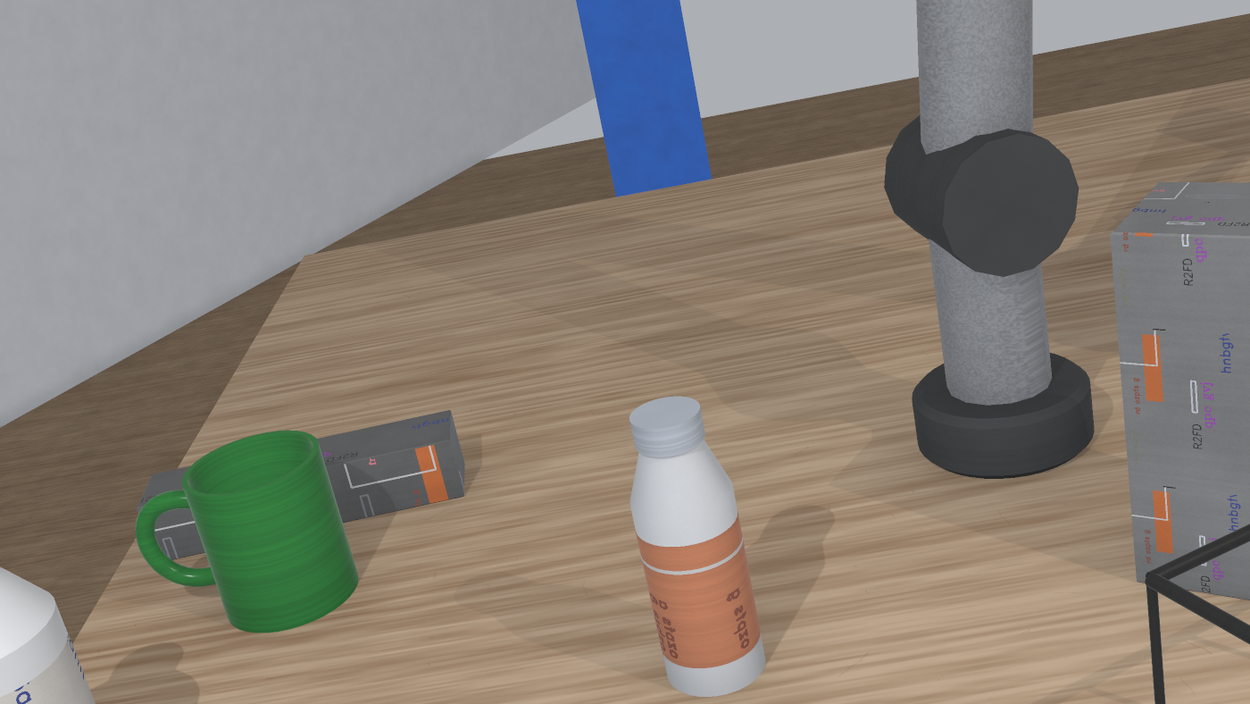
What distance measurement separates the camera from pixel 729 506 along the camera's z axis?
2.098 feet

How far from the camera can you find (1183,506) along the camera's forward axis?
0.65m

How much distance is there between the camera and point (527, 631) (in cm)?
74.0

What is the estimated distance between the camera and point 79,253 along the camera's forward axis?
380.9 cm

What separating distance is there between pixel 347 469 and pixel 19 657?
0.29 meters

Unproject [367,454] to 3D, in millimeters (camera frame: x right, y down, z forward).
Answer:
(-148, 59, 876)

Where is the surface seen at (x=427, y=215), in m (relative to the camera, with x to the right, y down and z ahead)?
(-0.600, -0.413, 4.627)

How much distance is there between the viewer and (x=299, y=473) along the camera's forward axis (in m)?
0.77

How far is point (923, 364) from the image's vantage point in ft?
3.06

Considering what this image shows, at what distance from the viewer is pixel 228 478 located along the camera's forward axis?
0.82 metres

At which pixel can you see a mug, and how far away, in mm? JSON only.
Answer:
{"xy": [261, 532], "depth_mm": 764}

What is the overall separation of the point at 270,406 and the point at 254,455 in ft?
0.86

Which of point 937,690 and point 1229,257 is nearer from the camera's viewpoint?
point 1229,257

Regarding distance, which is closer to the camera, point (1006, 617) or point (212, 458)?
point (1006, 617)

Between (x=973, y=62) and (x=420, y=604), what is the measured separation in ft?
1.26

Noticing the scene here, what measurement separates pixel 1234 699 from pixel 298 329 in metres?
0.81

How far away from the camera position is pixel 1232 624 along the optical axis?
427 millimetres

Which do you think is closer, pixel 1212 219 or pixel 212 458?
pixel 1212 219
